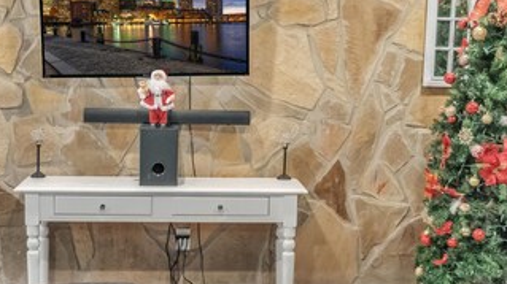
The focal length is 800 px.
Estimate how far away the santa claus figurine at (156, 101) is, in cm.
426.2
